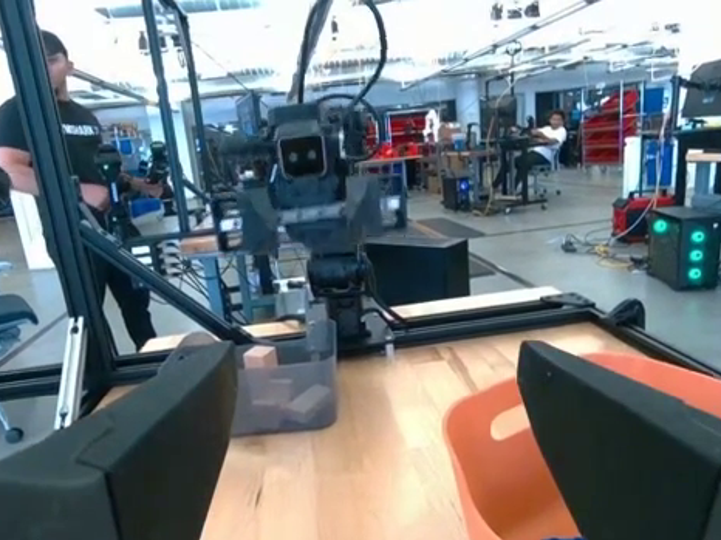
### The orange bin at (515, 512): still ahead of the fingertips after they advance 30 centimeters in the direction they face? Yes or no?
no

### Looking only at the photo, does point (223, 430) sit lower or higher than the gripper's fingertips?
Point (223, 430) is lower in the photo.

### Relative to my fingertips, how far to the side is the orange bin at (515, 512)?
Looks like 11.5 centimeters to the right.

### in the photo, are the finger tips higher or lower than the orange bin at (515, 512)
The finger tips are higher in the photo.

